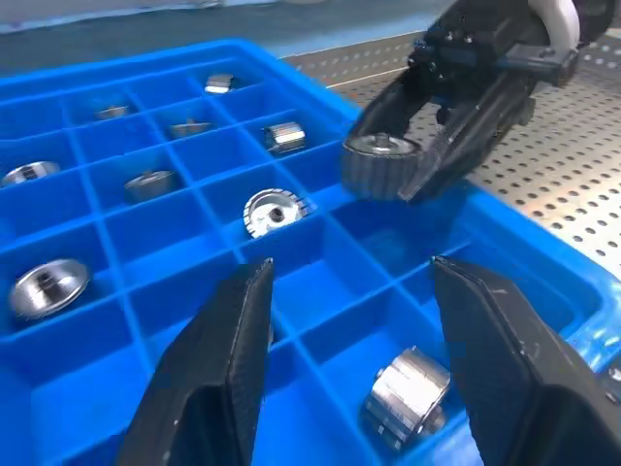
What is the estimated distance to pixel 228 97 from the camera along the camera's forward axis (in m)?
0.309

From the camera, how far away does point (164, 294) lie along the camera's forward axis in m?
0.174

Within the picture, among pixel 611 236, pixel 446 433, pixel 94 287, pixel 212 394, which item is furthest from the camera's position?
pixel 611 236

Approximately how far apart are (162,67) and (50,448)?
0.286 metres

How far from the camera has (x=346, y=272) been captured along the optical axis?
0.667ft

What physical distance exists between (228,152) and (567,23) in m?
0.208

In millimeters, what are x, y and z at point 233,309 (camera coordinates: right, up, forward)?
(-15, -15, 76)

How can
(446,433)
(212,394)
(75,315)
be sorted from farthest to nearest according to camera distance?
(75,315), (446,433), (212,394)

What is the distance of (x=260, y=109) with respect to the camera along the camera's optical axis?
32.6 centimetres

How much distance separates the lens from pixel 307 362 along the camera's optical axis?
5.75 inches

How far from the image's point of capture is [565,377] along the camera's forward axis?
0.061 meters

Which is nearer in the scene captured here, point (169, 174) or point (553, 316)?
point (553, 316)

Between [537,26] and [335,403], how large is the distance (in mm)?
187

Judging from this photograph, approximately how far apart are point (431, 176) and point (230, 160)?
161mm

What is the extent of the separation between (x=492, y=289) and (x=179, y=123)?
0.281 m

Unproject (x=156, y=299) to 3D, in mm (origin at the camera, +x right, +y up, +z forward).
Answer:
(-70, -30, 174)

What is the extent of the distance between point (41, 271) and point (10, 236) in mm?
60

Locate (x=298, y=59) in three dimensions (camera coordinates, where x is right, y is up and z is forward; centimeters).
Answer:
(-1.1, 18.0, 38.7)

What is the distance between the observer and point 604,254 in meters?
0.246

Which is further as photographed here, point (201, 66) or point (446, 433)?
point (201, 66)

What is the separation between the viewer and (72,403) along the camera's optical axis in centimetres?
15.9

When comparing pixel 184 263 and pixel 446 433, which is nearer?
pixel 446 433

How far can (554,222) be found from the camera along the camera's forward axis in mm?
272
